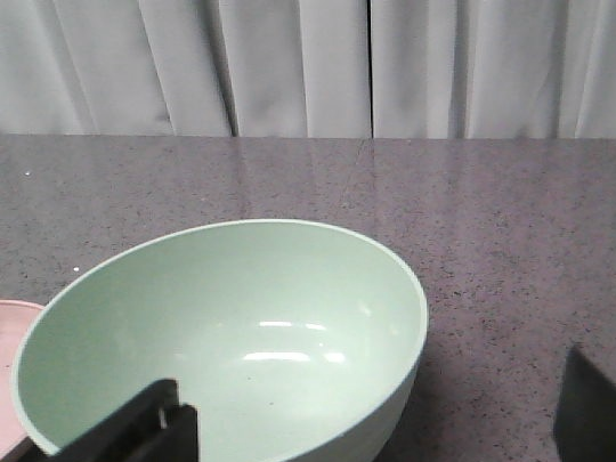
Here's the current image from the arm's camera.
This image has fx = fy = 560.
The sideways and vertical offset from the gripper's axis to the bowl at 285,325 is 56 mm left and 104 mm down.
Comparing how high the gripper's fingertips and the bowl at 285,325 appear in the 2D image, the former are lower.
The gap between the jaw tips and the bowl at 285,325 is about 269 mm.
